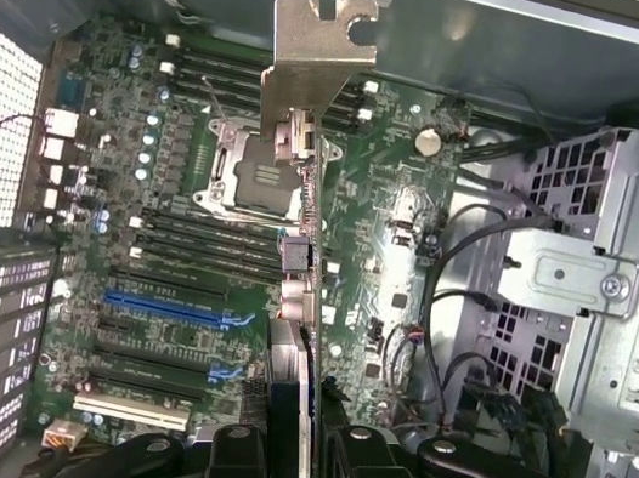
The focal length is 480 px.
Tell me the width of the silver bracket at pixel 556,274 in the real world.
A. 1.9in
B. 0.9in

A

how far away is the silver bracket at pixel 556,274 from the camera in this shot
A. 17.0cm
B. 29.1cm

B

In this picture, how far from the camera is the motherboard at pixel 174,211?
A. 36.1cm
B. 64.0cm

A

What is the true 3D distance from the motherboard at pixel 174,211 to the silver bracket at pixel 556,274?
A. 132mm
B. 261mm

B

